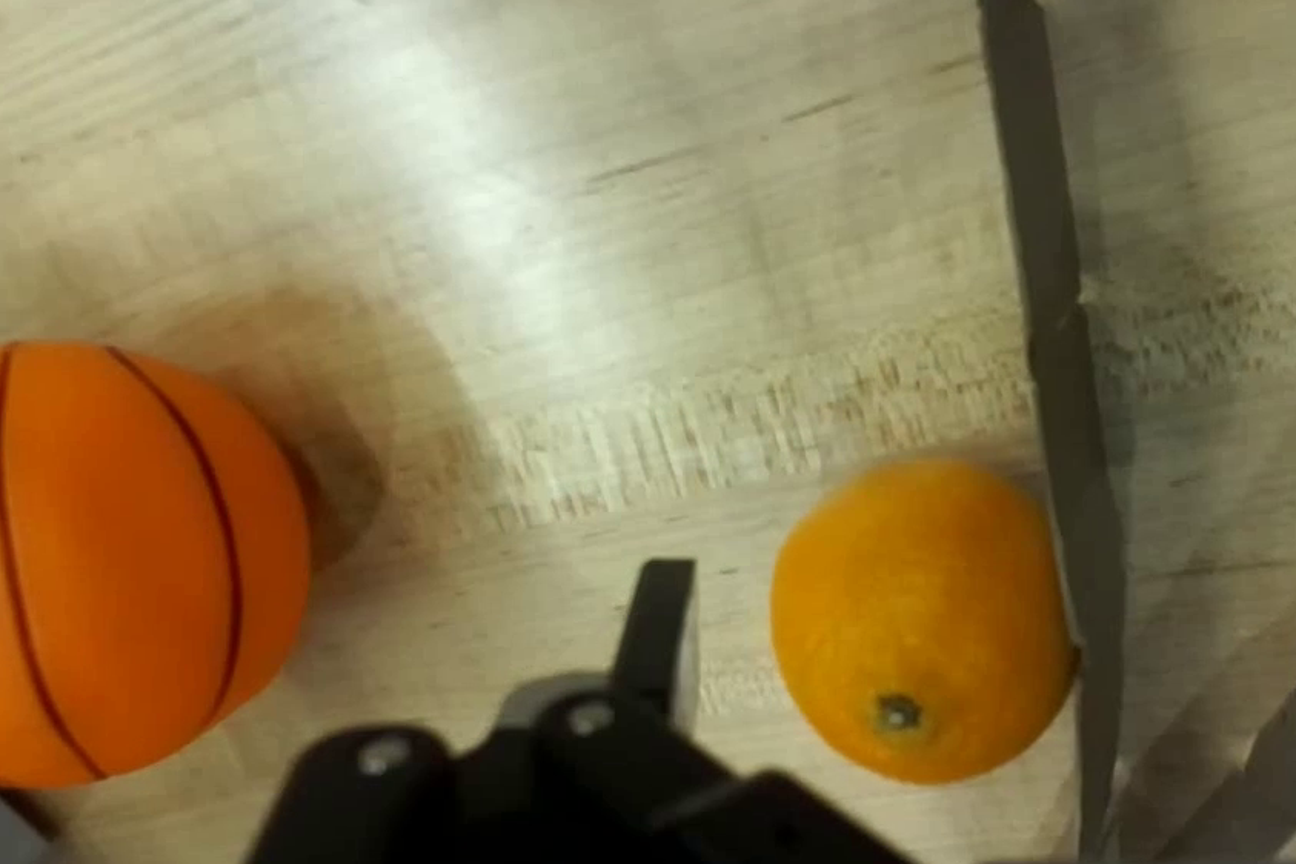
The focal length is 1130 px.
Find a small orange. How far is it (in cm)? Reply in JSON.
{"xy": [918, 615], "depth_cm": 17.5}
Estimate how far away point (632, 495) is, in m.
0.243
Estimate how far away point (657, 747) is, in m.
0.108
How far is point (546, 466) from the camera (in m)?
0.246
